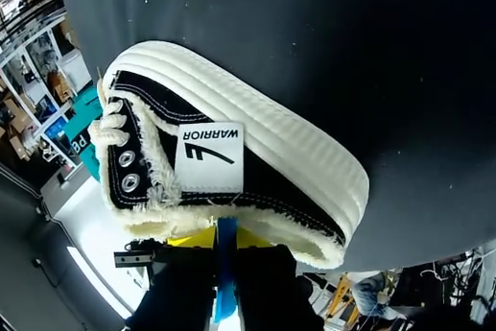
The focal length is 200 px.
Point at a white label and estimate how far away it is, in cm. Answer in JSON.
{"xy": [209, 166], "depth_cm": 9.3}
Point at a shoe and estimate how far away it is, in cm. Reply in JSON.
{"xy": [298, 192], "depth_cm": 8.3}
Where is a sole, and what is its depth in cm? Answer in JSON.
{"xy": [302, 153], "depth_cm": 8.9}
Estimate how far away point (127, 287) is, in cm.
230.1
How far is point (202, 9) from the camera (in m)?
0.10
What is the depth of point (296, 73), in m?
0.09
